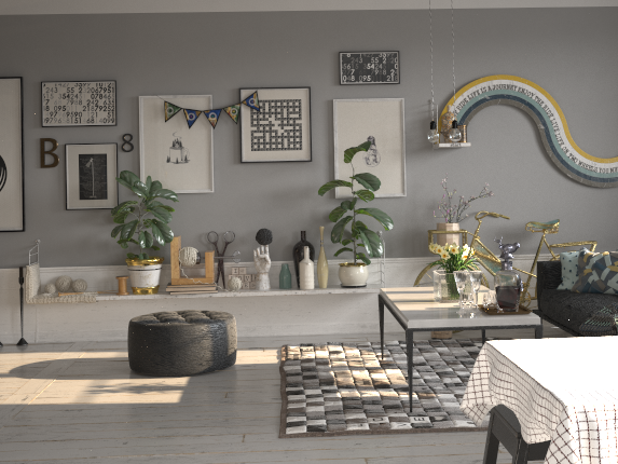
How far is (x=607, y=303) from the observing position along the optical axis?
6215 mm

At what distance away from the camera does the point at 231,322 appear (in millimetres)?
6483

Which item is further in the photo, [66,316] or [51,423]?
[66,316]

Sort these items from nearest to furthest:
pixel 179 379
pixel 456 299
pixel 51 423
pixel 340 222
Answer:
pixel 51 423 → pixel 456 299 → pixel 179 379 → pixel 340 222

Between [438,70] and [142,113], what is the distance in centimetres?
242

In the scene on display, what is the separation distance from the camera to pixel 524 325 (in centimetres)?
510

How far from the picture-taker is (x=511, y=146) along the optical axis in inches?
306

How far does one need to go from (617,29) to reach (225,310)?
3.95 metres

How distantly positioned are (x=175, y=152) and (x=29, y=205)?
123 centimetres

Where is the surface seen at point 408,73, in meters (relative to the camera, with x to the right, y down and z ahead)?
(0.81, -1.29, 7.71)

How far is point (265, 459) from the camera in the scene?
4.45m

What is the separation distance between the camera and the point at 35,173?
767 cm

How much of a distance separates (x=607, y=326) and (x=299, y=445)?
81.8 inches

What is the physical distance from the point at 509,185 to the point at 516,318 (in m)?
2.86

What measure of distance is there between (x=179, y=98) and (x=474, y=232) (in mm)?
2627

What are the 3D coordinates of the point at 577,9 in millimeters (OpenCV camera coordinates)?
(2218, -1835, 7714)

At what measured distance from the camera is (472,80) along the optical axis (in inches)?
304

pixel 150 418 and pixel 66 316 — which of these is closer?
pixel 150 418

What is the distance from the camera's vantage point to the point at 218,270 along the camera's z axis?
7.73 meters

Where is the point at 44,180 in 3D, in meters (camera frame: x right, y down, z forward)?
(-2.11, -0.41, 7.67)

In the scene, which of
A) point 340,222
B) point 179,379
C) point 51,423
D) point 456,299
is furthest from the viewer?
point 340,222

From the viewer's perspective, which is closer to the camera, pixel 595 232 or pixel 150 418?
pixel 150 418

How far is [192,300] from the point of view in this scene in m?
7.76
